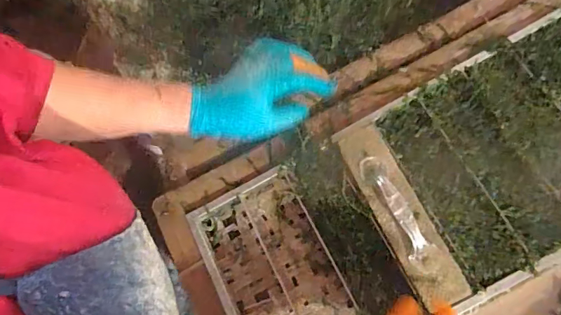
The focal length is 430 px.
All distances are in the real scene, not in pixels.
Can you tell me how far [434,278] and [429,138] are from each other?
16.3cm

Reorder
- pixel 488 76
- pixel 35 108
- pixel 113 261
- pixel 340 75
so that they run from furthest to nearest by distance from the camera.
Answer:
pixel 340 75
pixel 488 76
pixel 35 108
pixel 113 261

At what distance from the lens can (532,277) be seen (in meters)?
0.45

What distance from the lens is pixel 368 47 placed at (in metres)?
0.60

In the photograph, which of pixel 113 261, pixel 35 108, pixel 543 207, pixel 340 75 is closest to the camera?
pixel 113 261

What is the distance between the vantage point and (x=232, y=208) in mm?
560

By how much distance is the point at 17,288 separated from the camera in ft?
0.81

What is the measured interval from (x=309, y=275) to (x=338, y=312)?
0.05 meters

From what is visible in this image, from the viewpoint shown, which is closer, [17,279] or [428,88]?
[17,279]

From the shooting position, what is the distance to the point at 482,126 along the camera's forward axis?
0.51 metres

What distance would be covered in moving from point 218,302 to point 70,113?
10.52 inches

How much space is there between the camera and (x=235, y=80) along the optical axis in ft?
1.59

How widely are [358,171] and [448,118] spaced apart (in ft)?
0.41

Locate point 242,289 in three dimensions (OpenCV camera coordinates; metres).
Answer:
(-0.046, 0.163, 0.530)

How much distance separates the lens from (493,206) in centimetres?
48.1

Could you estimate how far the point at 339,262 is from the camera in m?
0.50

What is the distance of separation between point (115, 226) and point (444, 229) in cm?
34.5

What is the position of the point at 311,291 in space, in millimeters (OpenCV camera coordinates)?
(37, 161, 515)

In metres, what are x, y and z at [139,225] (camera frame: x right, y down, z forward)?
(-0.124, 0.059, 0.376)

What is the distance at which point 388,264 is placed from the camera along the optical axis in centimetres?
48.2

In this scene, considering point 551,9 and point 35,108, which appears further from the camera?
point 551,9

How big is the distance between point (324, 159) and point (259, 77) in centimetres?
12.9

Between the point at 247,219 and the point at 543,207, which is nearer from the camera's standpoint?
the point at 543,207
